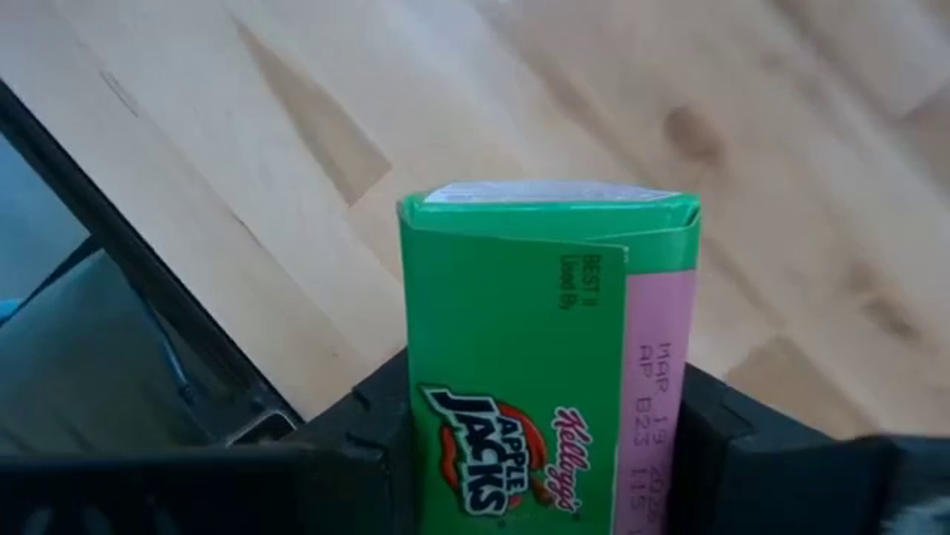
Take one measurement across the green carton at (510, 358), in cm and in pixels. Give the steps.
Actual size ≈ 3.8 cm
Edge pixels: (408, 358), (685, 358)
Size in the image = 685 - 408 = 277 px
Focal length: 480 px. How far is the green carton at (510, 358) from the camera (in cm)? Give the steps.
Depth = focal length * actual size / size in the image = 480 * 3.8 / 277 = 6.6 cm
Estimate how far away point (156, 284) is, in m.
0.27
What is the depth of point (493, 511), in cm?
7.0
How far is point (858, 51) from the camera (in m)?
0.21
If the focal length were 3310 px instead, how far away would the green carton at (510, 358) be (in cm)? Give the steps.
Depth = focal length * actual size / size in the image = 3310 * 3.8 / 277 = 45.4 cm
